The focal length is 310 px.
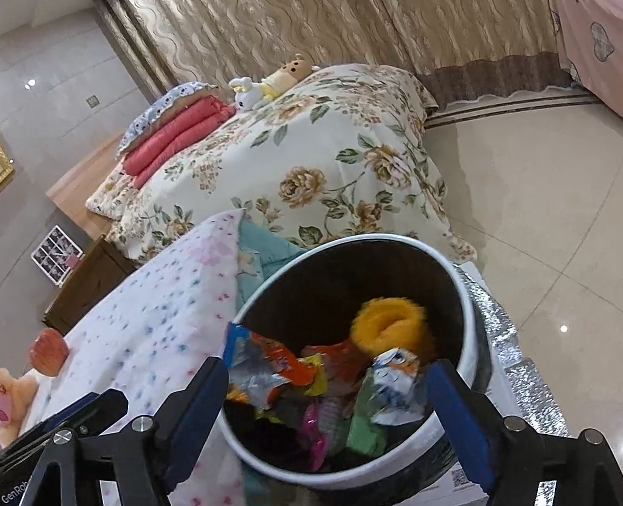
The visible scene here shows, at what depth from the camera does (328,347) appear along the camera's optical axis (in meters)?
0.289

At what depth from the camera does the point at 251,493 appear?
0.529ft

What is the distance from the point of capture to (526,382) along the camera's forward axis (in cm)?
30.1

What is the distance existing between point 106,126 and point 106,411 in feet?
7.579

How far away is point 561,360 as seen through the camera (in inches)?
16.90

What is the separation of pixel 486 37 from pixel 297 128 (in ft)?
4.554

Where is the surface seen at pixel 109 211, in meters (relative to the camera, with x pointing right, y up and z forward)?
(-1.115, 0.250, 1.432)

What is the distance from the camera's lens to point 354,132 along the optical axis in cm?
74.7

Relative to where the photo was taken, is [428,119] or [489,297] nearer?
[489,297]

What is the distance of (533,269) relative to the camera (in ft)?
2.009

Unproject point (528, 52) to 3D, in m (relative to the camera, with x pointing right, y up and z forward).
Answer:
(1.199, 1.187, 1.140)

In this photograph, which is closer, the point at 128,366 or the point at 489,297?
the point at 128,366

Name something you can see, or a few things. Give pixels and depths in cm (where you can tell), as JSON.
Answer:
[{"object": "apple", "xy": [50, 351]}, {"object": "bin", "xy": [461, 286], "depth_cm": 17.4}, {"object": "snack wrapper", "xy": [269, 366], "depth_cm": 21.1}, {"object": "yellow foam net", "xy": [389, 326]}]

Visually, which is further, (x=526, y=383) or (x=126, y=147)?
(x=126, y=147)

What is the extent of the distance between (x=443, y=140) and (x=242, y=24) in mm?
1429

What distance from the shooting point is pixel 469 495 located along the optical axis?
0.230m

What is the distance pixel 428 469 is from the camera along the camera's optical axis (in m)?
0.136

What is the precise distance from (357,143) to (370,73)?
0.579 metres
